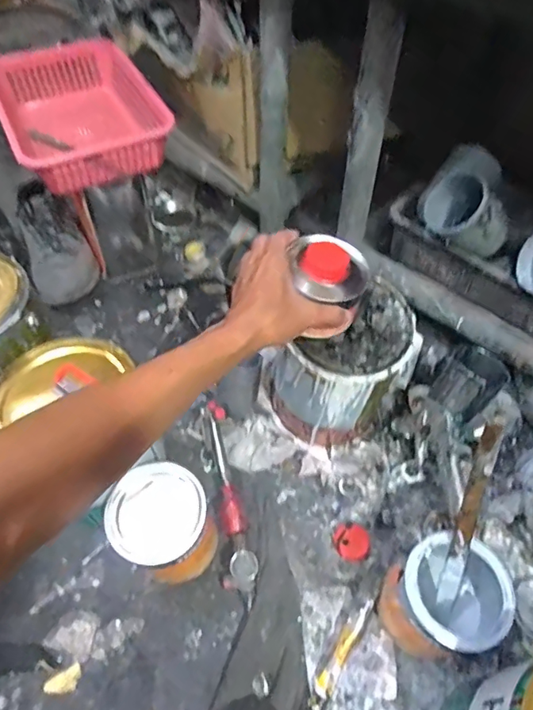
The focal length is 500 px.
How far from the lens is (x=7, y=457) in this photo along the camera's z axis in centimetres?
29.6

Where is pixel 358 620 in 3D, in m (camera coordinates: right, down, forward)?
(0.107, 0.308, 0.576)

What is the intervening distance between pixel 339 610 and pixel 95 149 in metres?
0.67

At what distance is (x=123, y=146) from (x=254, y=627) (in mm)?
647

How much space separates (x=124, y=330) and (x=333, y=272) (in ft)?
1.64

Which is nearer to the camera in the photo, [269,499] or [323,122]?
[269,499]

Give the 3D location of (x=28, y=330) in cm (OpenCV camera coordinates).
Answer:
(-31.4, -3.2, 65.3)

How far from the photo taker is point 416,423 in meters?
0.71

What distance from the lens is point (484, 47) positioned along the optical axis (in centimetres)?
89.2

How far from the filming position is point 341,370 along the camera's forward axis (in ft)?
1.87

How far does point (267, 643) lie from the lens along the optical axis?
577 millimetres

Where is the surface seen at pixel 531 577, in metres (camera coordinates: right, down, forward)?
(0.341, 0.286, 0.639)

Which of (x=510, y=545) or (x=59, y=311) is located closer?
(x=510, y=545)

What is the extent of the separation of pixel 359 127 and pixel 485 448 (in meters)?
0.42

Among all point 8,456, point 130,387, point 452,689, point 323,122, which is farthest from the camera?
point 323,122

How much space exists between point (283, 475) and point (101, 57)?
30.24 inches

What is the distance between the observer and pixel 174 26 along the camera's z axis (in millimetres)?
809

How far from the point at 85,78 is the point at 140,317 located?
43.1cm

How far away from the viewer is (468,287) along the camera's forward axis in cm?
70.3

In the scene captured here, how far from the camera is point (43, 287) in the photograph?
0.86m

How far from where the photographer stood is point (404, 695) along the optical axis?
551 mm

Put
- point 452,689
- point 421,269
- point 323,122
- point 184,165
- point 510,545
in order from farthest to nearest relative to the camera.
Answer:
point 184,165 → point 323,122 → point 421,269 → point 510,545 → point 452,689
